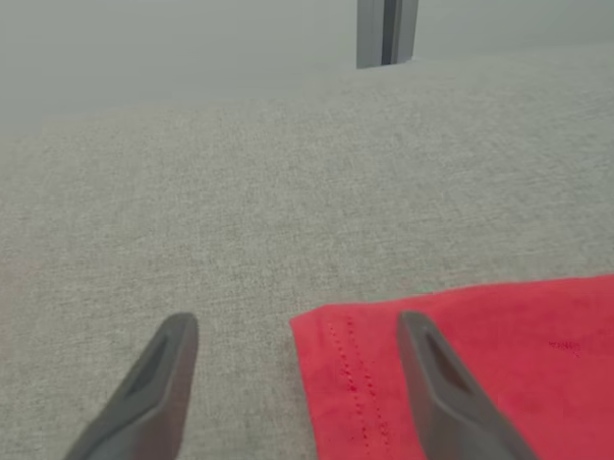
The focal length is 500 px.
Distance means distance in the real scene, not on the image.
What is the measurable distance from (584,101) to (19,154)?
0.938ft

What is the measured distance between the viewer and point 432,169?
0.694ft

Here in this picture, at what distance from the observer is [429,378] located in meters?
0.082

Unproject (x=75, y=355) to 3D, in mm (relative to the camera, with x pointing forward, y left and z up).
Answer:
(148, 70, -38)

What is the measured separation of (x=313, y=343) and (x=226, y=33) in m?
0.494

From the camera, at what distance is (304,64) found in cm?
59.1

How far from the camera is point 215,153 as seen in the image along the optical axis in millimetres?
240

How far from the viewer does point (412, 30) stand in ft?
1.947

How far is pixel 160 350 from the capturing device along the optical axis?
0.089m

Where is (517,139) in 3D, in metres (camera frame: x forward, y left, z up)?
(0.225, -0.092, 0.039)

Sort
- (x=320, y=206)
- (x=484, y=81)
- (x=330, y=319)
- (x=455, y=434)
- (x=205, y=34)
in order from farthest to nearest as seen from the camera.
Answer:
(x=205, y=34) > (x=484, y=81) > (x=320, y=206) > (x=330, y=319) > (x=455, y=434)

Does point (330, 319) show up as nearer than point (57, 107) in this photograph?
Yes

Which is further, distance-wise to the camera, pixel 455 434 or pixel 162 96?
pixel 162 96

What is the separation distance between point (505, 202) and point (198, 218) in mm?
117

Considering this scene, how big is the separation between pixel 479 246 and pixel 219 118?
0.529ft

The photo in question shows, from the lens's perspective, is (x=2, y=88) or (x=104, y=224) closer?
(x=104, y=224)

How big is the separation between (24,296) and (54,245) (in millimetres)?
27

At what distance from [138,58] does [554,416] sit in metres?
0.556

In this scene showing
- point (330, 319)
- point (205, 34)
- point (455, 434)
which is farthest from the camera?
point (205, 34)

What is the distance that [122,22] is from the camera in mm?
537

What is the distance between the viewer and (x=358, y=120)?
25.4 centimetres

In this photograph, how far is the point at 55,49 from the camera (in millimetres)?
545

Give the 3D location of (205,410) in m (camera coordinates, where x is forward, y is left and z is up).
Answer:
(0.130, 0.027, -0.048)
